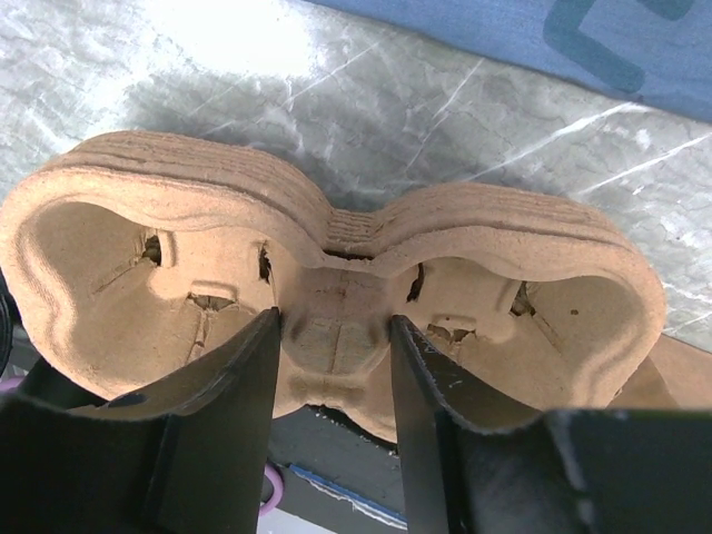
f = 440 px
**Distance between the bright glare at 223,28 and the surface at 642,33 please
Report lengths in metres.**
The straight-line distance between the bright glare at 223,28 and the surface at 642,33 is 0.147 metres.

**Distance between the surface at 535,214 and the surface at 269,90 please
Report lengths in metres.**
The straight-line distance between the surface at 535,214 and the surface at 269,90 is 0.109 metres.

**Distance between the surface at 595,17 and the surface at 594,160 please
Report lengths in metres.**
The straight-line distance between the surface at 595,17 and the surface at 594,160 is 0.055 metres.

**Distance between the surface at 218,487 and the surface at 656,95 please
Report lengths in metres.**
The straight-line distance between the surface at 218,487 and the surface at 656,95 is 0.190 metres.

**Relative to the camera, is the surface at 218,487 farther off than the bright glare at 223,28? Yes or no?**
No.

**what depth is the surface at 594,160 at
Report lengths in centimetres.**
The estimated depth of the surface at 594,160 from the camera is 18.0 centimetres.

